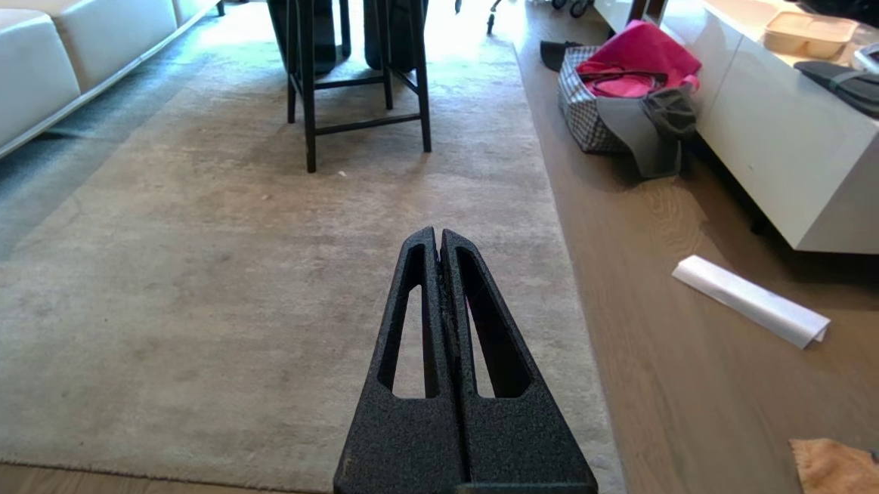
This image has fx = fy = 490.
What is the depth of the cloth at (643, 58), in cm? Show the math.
Actual span ≈ 37.7 cm
Edge pixels: (588, 58), (696, 58)
Span in pixels = 696 - 588 = 108 px
Depth = focal length * actual span / span in pixels = 490 * 37.7 / 108 = 171.0 cm
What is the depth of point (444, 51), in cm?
236.0
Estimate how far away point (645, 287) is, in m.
1.155
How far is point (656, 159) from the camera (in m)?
1.458
